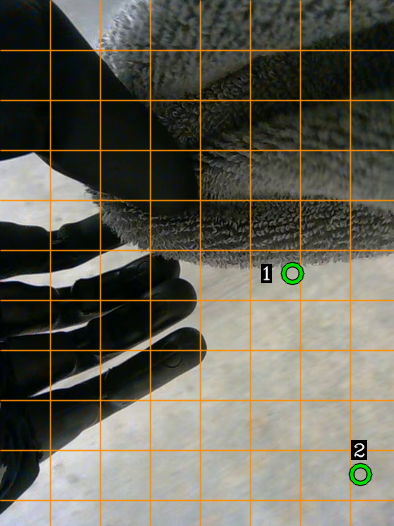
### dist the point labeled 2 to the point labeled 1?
approx 35.9 centimetres

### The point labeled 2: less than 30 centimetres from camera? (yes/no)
no

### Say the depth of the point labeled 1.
Estimated at 64.1 centimetres.

